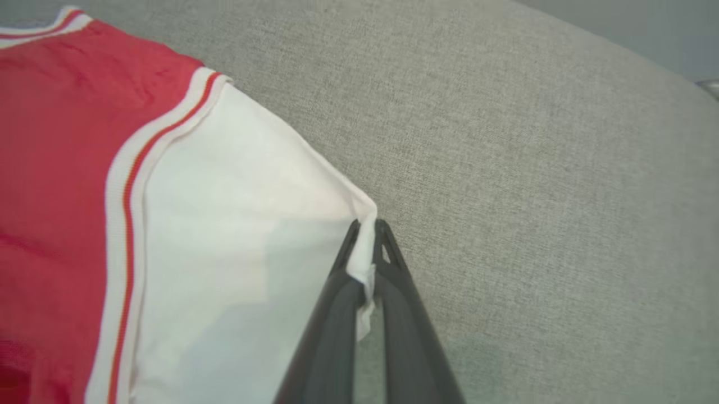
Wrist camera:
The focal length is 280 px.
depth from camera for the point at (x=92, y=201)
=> about 12.3 cm
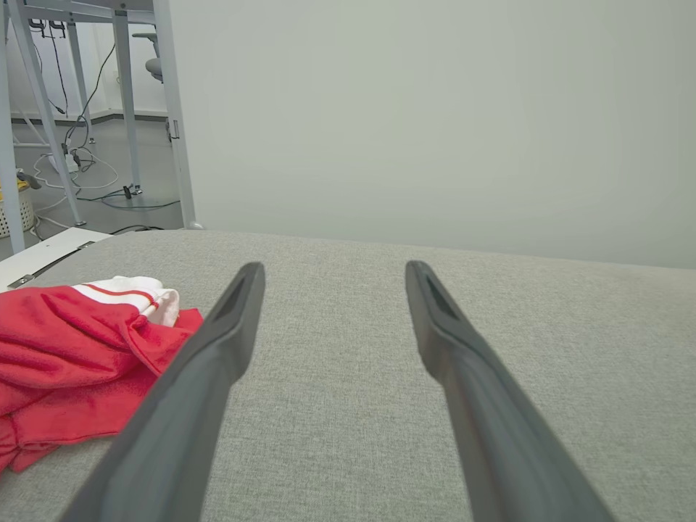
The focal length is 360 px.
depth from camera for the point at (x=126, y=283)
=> about 26.5 cm
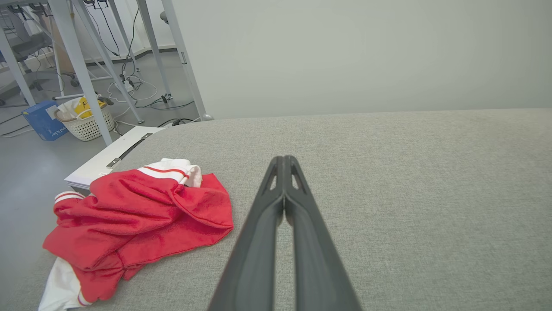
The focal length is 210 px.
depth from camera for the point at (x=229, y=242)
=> about 23.5 cm
